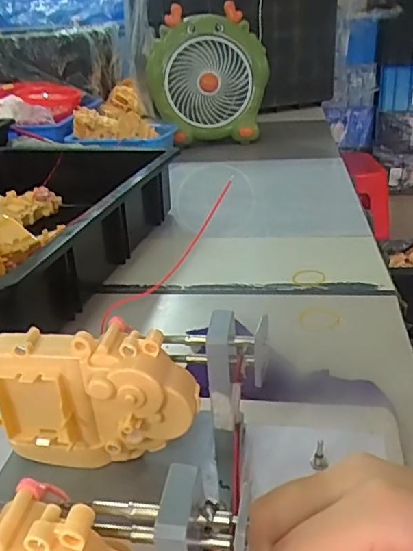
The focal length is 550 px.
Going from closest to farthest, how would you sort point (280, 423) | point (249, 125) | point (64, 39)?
point (280, 423) < point (249, 125) < point (64, 39)

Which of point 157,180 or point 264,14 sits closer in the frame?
point 157,180

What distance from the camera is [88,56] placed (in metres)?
1.493

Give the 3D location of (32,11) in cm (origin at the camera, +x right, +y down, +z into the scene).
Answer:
(-62.2, -94.6, 194.6)

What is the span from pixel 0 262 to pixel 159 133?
717 mm

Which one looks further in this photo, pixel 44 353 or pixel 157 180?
pixel 157 180

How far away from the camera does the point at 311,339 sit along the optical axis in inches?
19.07

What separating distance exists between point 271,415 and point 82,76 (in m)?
1.353

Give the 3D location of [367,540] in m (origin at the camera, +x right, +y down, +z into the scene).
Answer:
(0.054, 0.089, 0.187)

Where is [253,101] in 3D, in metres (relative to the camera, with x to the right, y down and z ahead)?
(0.103, -0.385, 1.201)

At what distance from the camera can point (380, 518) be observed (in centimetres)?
18.9

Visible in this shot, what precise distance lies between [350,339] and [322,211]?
36.0cm

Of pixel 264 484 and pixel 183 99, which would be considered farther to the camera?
pixel 183 99

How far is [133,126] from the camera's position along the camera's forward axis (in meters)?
1.083

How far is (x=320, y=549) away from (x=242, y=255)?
534 millimetres

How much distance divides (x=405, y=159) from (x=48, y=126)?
208.6 cm

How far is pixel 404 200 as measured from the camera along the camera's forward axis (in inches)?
104.09

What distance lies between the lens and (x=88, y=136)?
111.5cm

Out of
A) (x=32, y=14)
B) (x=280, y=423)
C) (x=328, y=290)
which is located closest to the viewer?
(x=280, y=423)

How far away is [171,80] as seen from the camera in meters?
1.174

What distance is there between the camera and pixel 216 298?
56.9cm

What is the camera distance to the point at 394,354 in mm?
469

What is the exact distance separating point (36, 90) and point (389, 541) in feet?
4.544
